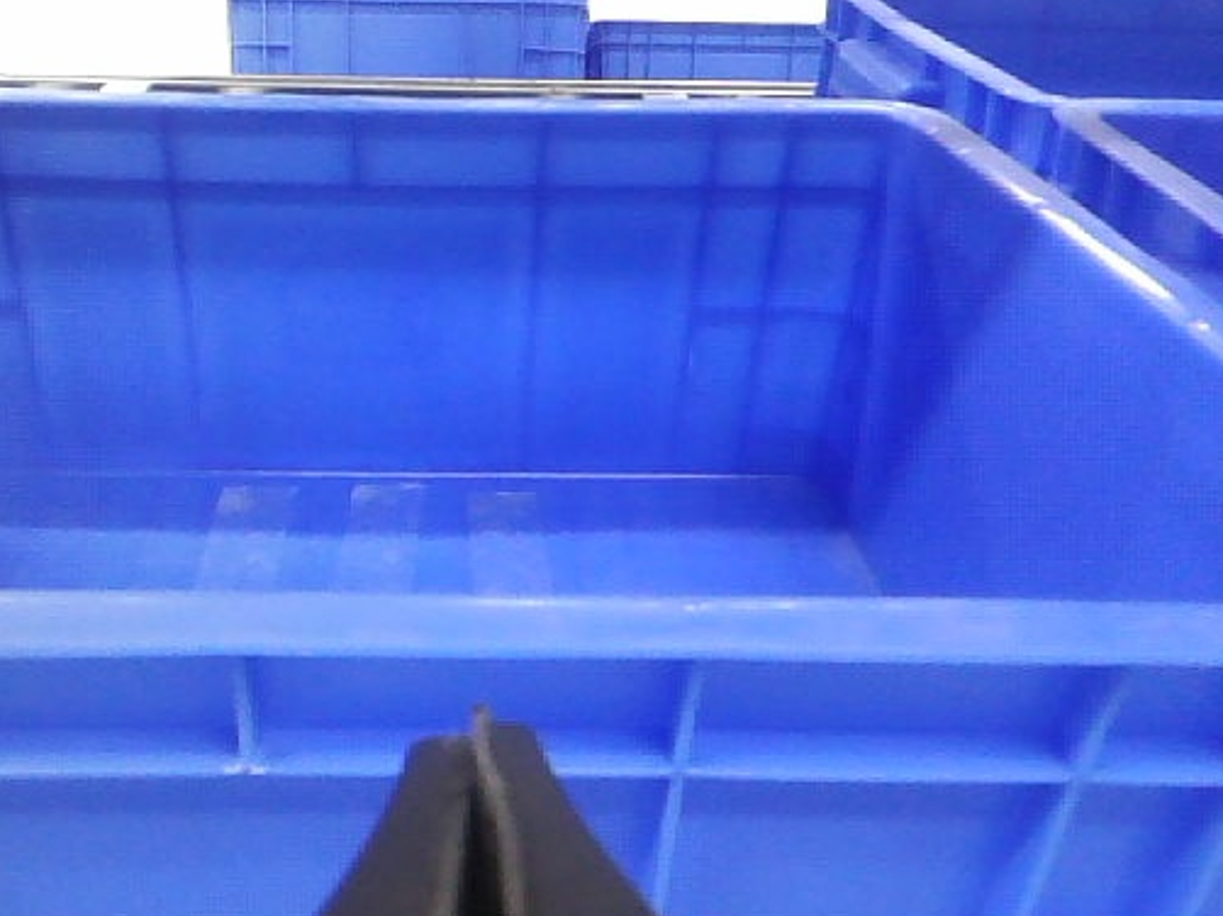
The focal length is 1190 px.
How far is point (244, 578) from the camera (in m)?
0.436
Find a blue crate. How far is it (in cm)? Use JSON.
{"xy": [298, 23], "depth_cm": 115.8}
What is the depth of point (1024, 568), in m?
0.330
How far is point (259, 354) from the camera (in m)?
0.466
